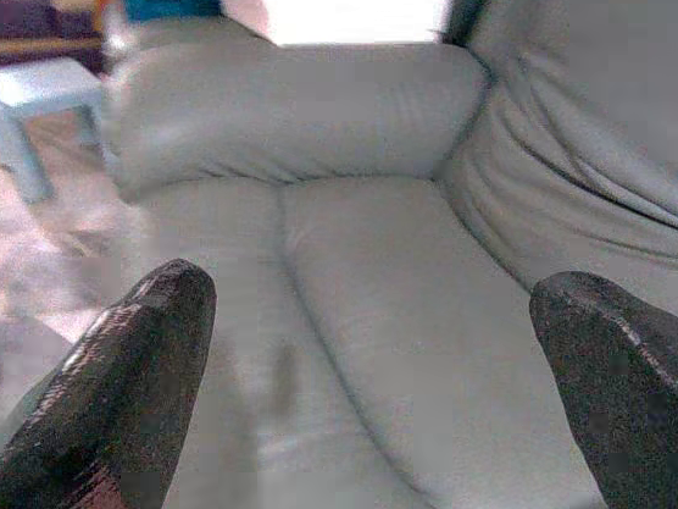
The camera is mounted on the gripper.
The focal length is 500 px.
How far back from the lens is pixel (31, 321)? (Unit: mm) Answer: Around 1117 millimeters.
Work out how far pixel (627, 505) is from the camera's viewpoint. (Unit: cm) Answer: The camera is 7.4 centimeters from pixel (627, 505).
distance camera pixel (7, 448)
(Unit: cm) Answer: Roughly 5.6 centimeters from the viewpoint.
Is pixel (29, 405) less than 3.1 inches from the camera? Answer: Yes
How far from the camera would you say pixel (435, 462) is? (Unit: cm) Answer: Depth: 44.5 centimeters.
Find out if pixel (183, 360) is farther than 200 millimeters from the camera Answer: No
